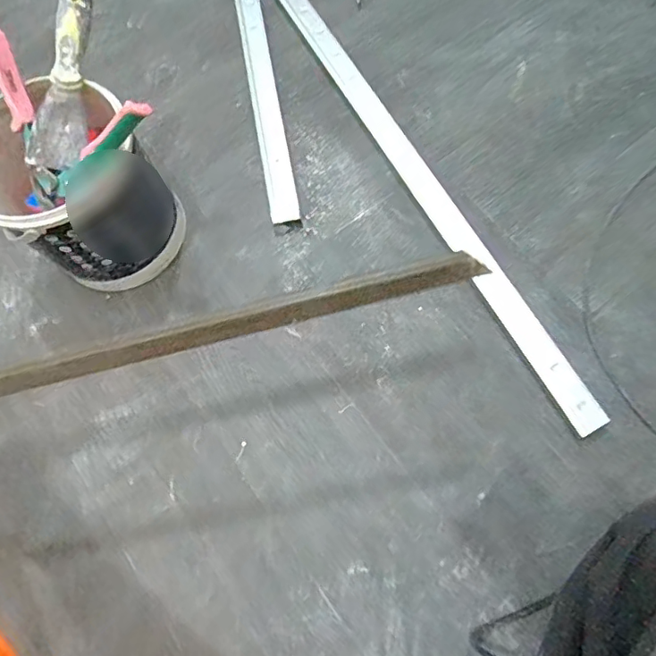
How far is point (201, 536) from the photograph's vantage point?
604 mm

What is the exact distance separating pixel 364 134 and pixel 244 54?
0.237 metres

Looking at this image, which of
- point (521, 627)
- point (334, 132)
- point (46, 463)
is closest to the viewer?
point (521, 627)

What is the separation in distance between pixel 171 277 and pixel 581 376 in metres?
0.536

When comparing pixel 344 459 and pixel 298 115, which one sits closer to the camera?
pixel 344 459

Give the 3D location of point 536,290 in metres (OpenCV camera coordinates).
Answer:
(0.267, -0.049, 0.648)

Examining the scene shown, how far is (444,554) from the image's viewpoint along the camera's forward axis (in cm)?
57.7

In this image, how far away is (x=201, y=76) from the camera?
802 mm

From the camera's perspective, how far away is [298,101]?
0.768 m

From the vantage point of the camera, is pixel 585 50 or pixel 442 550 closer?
pixel 442 550

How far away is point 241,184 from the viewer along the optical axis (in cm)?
73.5

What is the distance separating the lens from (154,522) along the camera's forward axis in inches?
24.06

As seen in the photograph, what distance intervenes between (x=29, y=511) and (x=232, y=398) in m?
0.262

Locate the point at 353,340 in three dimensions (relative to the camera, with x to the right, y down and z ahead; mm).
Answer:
(33, 16, 659)

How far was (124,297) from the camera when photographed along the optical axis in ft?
2.280

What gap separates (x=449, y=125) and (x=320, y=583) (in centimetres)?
64.1

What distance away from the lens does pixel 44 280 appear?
716 millimetres

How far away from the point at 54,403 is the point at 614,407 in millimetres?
678

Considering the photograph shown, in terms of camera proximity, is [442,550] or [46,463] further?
[46,463]

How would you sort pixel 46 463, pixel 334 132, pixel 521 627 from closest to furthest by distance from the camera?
pixel 521 627 < pixel 46 463 < pixel 334 132

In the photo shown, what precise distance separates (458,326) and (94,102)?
1.608 feet

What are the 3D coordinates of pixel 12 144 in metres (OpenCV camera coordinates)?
(-0.366, -0.215, 0.616)

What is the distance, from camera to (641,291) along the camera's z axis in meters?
0.657
